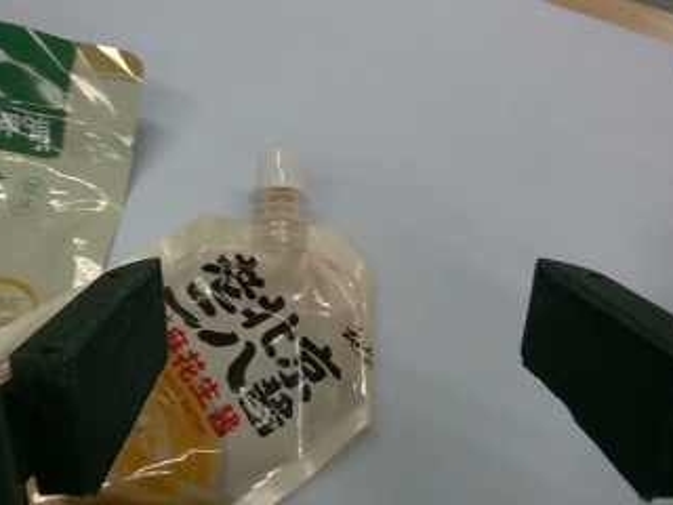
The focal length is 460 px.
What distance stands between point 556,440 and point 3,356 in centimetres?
18.2

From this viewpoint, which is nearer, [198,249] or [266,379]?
[266,379]

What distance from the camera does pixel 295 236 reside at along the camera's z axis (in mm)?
170

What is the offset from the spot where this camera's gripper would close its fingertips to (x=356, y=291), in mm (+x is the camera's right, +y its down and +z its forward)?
(6, 8, 60)

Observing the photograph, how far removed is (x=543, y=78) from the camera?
265 mm

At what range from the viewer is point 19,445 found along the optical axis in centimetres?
6.1

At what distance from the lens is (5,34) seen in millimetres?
171

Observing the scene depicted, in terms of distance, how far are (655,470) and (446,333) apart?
0.331 feet

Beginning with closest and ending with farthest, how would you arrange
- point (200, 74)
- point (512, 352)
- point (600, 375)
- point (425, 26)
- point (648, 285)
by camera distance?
point (600, 375)
point (512, 352)
point (648, 285)
point (200, 74)
point (425, 26)

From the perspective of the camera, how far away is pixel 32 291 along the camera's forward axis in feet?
0.491

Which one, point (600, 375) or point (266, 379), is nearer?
point (600, 375)

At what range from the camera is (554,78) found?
0.268 m

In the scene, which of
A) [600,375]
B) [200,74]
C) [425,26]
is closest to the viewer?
[600,375]

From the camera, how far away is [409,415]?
15.3cm

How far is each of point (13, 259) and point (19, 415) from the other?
4.63 inches

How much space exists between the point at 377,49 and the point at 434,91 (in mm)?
44

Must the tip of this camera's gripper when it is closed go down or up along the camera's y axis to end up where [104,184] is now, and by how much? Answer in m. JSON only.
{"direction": "up", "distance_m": 0.035}

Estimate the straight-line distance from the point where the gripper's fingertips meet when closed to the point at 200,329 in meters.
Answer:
0.059

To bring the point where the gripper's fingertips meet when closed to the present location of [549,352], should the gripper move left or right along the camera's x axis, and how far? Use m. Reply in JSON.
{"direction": "right", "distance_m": 0.040}

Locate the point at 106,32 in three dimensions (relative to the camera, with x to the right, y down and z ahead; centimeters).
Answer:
(-12.5, -12.0, 23.9)

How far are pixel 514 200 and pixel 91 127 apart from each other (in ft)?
0.609

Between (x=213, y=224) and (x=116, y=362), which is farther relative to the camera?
(x=213, y=224)

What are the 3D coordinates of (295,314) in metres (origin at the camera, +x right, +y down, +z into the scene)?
(-0.014, 0.021, 0.155)

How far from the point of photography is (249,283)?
157mm

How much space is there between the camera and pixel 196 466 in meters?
0.127

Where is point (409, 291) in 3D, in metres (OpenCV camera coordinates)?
(0.028, 0.015, 0.179)

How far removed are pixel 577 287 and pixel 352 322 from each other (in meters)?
0.085
